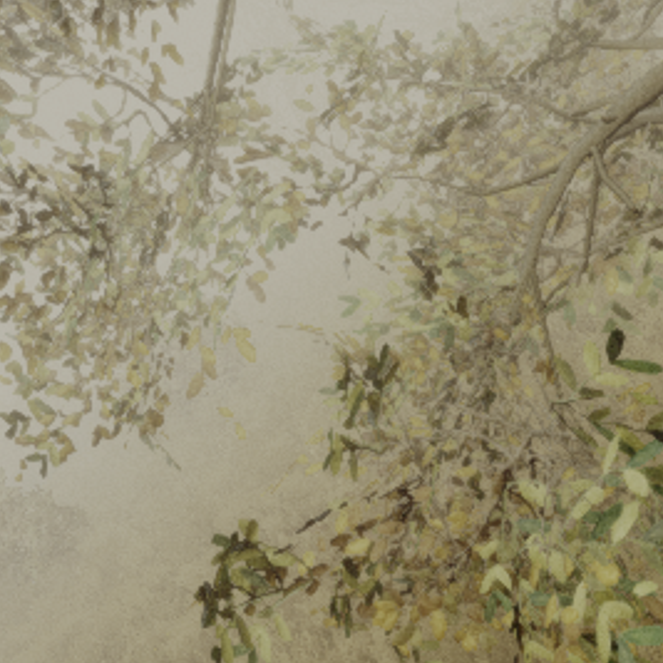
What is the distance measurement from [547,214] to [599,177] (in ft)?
1.23

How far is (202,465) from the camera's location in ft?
46.7

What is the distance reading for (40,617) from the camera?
12.5m

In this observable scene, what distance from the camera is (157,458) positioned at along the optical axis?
16.2 m

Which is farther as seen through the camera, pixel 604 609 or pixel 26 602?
pixel 26 602

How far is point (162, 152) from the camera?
444cm

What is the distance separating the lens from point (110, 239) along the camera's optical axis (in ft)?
12.0

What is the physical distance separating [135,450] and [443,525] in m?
16.4

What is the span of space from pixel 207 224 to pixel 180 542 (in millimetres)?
7475

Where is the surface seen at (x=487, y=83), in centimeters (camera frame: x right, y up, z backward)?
(107, 183, -588)

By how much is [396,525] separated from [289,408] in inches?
388

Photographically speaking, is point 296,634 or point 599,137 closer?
point 599,137

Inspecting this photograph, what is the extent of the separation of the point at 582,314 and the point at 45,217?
7.72 metres

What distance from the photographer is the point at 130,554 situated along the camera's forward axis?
1170cm

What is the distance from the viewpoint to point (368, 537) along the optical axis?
365 centimetres

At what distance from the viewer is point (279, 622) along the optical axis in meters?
3.61

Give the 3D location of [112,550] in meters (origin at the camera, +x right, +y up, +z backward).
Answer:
(-3.50, -3.34, -12.40)

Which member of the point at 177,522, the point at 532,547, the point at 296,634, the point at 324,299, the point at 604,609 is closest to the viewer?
the point at 604,609

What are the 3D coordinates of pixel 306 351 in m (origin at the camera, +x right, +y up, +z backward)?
(-0.66, -0.31, -16.14)

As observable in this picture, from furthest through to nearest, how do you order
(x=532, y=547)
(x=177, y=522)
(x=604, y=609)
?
(x=177, y=522) > (x=532, y=547) > (x=604, y=609)

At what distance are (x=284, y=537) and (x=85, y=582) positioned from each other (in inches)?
164

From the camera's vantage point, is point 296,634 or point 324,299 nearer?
point 296,634
